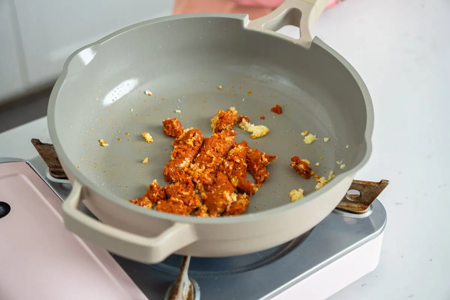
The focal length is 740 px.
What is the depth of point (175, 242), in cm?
52.9
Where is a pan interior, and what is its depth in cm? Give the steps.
Pixel: (198, 97)
Opposite edges: (56, 102), (365, 106)
Size in pixels = √((365 − 56)² + (106 − 102)²) = 309 px
True size ≈ 31.6 cm
Depth = focal length × true size / size in pixels = 740 × 31.6 / 309 = 75.7 cm
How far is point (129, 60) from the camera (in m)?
0.77
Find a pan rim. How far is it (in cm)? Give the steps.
Pixel: (189, 218)
Opposite edges: (47, 123), (371, 143)
Size in pixels = √((371 − 47)² + (143 − 123)²) = 325 px
True size ≈ 24.8 cm
Depth = focal length × true size / size in pixels = 740 × 24.8 / 325 = 56.5 cm
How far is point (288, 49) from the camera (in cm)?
76.7
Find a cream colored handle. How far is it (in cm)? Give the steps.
Pixel: (122, 236)
Opposite edges: (62, 215), (191, 243)
Size in pixels = √((191 − 62)² + (243 − 215)²) = 132 px
True size ≈ 9.3 cm
Depth = focal length × true size / size in pixels = 740 × 9.3 / 132 = 52.1 cm
